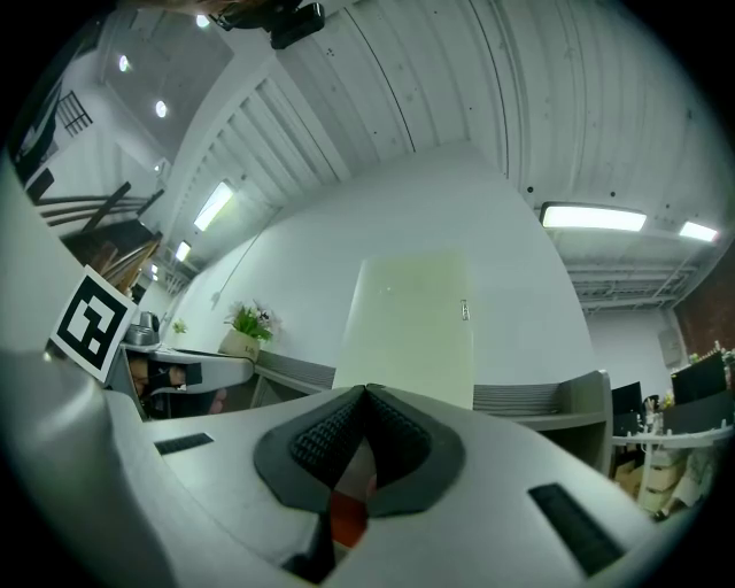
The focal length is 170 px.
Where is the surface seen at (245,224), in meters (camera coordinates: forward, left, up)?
(2.096, 1.770, 1.000)

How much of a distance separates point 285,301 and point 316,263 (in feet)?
0.682

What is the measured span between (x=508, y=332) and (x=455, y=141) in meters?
1.549

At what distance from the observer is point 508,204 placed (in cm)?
46.2

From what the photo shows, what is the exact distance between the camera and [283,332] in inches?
22.39

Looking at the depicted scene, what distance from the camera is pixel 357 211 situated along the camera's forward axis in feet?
2.816

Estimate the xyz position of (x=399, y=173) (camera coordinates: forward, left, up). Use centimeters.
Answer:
(96.8, -19.6, 76.4)

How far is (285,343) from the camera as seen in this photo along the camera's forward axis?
531 millimetres

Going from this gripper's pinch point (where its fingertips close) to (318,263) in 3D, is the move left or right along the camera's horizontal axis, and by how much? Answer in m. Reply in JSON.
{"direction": "left", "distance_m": 0.206}

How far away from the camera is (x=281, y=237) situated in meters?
1.170

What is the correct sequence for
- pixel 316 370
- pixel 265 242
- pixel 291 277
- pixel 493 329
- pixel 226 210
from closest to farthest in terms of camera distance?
pixel 493 329 < pixel 316 370 < pixel 291 277 < pixel 265 242 < pixel 226 210

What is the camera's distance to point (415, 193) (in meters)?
0.735

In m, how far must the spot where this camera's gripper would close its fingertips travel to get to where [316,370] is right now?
0.358

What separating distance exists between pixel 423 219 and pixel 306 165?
4.923ft

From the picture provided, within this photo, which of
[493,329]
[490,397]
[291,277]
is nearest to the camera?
[490,397]

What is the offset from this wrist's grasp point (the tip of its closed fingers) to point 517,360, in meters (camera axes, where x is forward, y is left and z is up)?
(0.143, -0.281, -0.069)

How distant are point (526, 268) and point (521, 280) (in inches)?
1.70

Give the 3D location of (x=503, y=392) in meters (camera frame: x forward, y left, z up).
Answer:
(0.222, -0.225, -0.164)

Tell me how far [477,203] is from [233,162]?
2339 millimetres

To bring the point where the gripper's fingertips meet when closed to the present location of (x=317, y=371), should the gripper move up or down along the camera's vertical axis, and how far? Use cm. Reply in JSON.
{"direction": "down", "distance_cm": 14.2}

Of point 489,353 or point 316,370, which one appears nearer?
point 489,353

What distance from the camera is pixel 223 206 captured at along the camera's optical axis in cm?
147.1

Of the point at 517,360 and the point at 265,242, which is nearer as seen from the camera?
the point at 517,360

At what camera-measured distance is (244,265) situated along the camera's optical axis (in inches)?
49.34

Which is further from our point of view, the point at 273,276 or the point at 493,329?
the point at 273,276

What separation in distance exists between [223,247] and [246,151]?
1.983 m

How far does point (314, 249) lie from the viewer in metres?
0.817
